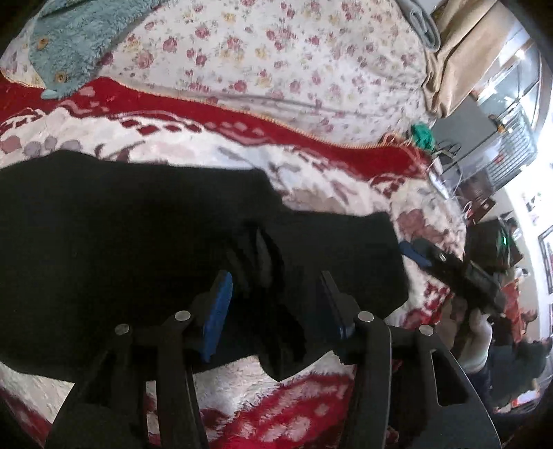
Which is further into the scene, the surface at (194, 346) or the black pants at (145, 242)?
The black pants at (145, 242).

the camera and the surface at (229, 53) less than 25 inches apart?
Yes

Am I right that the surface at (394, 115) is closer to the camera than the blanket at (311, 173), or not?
No

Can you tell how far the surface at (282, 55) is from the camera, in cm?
It's roughly 32.7 centimeters from the lens.

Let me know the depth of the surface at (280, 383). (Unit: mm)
About 141 millimeters.

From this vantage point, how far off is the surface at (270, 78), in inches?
It's 13.5 inches away.

